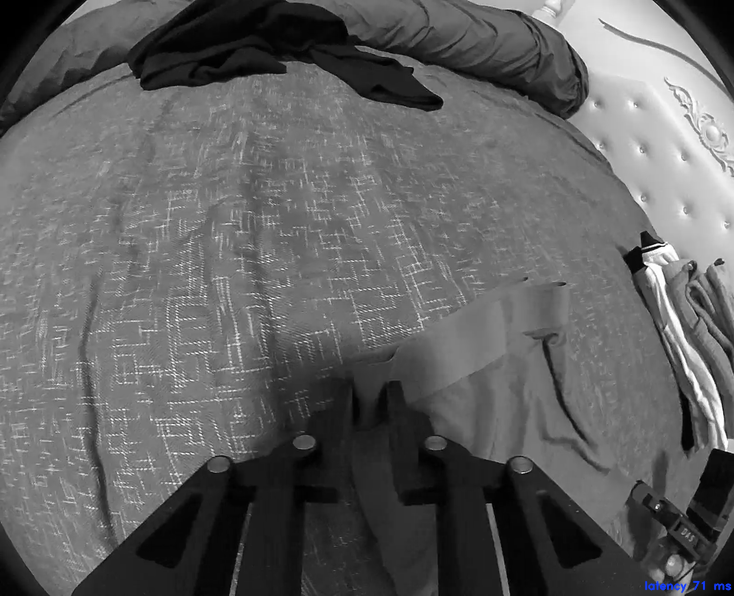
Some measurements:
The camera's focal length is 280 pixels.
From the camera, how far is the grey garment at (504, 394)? 15.5 centimetres
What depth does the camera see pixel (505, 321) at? 16.9 centimetres
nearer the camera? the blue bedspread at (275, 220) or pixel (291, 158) The blue bedspread at (275, 220)
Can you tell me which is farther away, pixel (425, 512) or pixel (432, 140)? Pixel (432, 140)
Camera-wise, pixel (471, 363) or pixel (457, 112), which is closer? Pixel (471, 363)
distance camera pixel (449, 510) 5.1 centimetres
